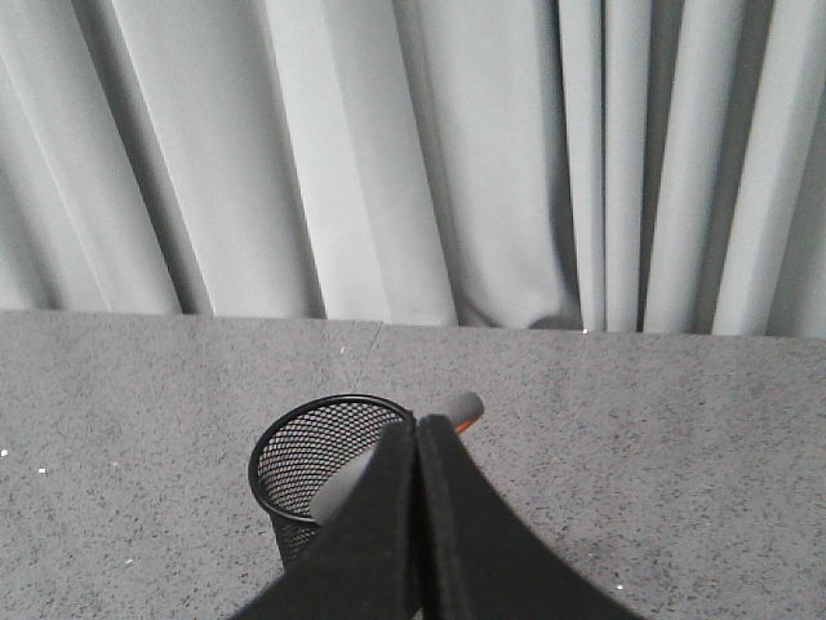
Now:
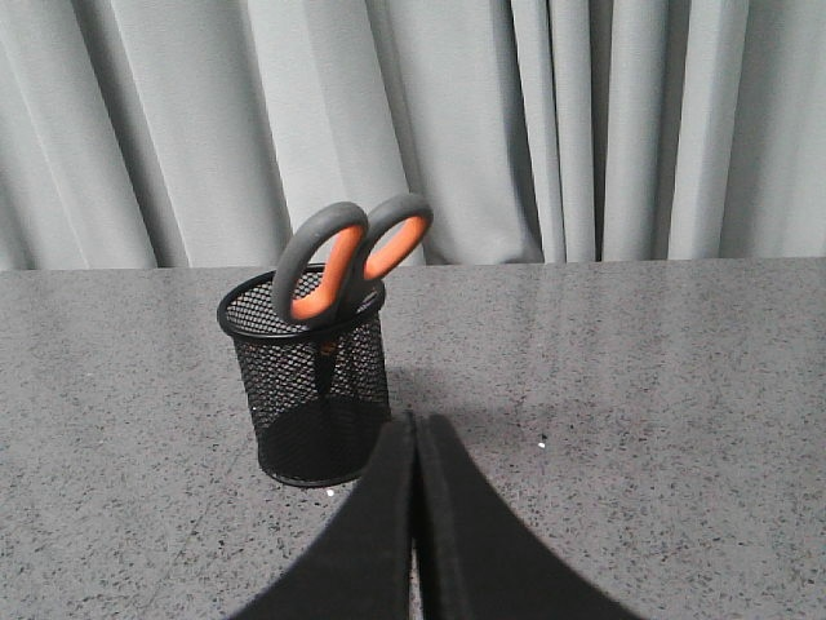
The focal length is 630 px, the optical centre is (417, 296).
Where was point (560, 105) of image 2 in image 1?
[609, 173]
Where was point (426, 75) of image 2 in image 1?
[465, 132]
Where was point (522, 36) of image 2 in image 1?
[571, 100]
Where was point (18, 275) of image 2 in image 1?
[40, 318]
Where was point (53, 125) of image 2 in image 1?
[71, 173]
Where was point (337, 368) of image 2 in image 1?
hidden
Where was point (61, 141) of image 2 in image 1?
[80, 189]
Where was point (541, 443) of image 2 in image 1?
hidden
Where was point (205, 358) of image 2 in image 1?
[234, 447]
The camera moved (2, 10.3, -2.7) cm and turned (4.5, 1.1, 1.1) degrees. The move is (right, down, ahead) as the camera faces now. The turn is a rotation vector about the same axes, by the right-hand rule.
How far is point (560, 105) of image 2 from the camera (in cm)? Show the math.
In image 1: (609, 173)
Lens distortion: small
Without the rotation = (609, 173) rotated by (-4.5, -1.1, -1.1) degrees = (592, 221)
Parallax in y = 221 - 105 = 116 px
Pixels from centre = 221 - 296 = -75 px
Depth = (focal length * move down - pixels from centre * move ahead) / parallax = (630 * 10.3 - (-75) * (-2.7)) / 116 = (6489 - 202.5) / 116 = 6286.5 / 116 = 54.2 cm
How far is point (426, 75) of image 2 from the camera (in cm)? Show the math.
In image 1: (465, 132)
Lens distortion: small
Without the rotation = (465, 132) rotated by (-4.5, -1.1, -1.1) degrees = (450, 183)
Parallax in y = 183 - 75 = 108 px
Pixels from centre = 183 - 296 = -113 px
Depth = (focal length * move down - pixels from centre * move ahead) / parallax = (630 * 10.3 - (-113) * (-2.7)) / 108 = (6489 - 305.1) / 108 = 6183.9 / 108 = 57.3 cm
